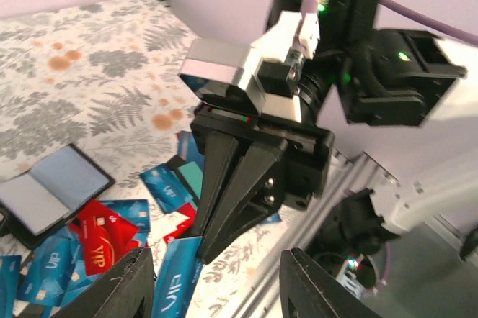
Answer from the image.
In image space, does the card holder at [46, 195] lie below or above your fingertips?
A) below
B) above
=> B) above
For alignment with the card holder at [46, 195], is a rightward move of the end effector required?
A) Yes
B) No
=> B) No
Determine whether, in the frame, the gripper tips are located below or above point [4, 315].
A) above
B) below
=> A) above
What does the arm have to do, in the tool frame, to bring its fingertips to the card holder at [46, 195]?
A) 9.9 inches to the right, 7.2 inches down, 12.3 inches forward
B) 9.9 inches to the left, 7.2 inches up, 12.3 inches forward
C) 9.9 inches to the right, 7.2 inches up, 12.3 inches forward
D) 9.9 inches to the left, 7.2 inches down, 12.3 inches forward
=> D) 9.9 inches to the left, 7.2 inches down, 12.3 inches forward
